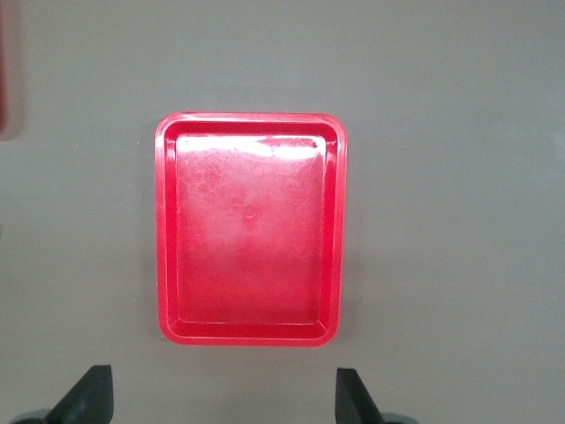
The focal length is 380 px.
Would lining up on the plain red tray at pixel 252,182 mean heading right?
yes

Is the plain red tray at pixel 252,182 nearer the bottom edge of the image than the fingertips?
no

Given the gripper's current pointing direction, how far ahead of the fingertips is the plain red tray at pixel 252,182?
0.406 m

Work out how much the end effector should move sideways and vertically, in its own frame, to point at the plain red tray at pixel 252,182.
0.013 m right / 0.094 m up

